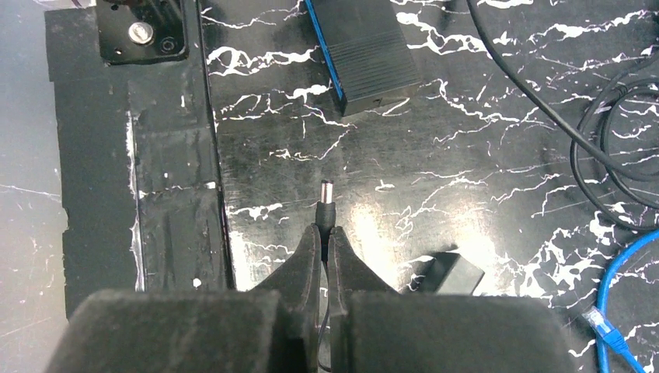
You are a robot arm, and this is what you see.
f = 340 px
Checking the spot at pixel (626, 228) against the spot at pixel (113, 287), the farther from the camera turns out to be the spot at pixel (626, 228).
The spot at pixel (238, 270) appears at a camera distance of 26 cm.
From the viewpoint of this photo, the spot at pixel (68, 30) is 28 cm away.
